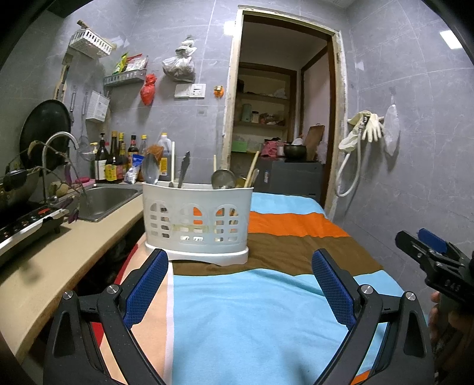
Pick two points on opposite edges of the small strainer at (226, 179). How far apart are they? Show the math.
Actual size ≈ 4.4 cm
Endpoints: (211, 179), (236, 179)
Apparent size = 236 - 211 = 25 px
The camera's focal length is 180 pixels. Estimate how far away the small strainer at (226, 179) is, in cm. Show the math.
Depth = focal length × actual size / apparent size = 180 × 4.4 / 25 = 31.7 cm
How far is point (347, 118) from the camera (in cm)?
93.8
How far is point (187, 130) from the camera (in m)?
0.93
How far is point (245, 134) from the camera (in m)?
2.22
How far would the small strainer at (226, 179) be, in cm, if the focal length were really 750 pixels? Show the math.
Depth = focal length × actual size / apparent size = 750 × 4.4 / 25 = 132.0 cm
